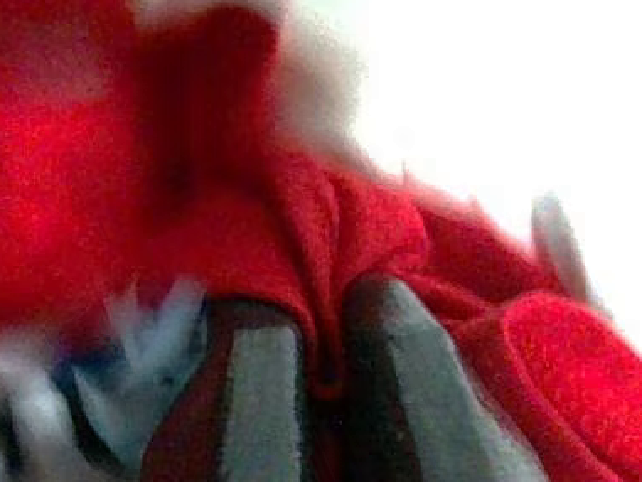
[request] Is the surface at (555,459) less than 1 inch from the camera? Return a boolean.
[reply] False
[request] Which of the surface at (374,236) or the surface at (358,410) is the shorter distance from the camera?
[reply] surface at (358,410)
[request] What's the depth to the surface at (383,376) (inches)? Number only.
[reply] 2.7
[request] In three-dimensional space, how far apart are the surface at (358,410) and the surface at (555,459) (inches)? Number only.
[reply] 1.2
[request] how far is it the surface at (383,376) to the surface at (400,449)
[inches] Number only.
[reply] 0.3
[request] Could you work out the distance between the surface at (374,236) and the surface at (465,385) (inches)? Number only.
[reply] 1.3
